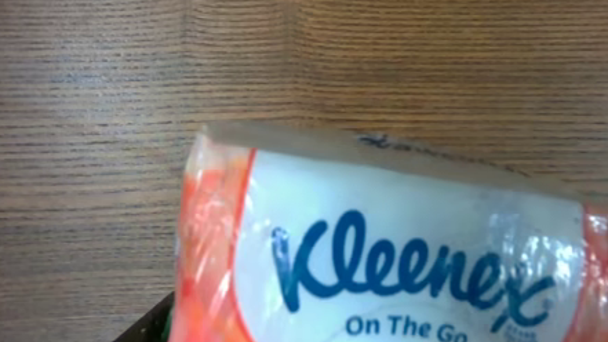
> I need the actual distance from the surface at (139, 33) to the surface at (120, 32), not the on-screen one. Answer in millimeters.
7 millimetres
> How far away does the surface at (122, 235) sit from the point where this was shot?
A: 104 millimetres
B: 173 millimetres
B
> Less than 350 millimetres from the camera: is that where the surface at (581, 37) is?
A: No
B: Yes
B
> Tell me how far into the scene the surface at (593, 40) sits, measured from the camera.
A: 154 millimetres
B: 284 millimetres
A
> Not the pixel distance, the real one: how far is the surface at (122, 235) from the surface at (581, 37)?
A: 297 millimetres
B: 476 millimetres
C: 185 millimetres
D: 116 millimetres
C
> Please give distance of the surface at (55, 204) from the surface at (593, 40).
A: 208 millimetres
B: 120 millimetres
A
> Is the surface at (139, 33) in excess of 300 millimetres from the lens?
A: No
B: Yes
A
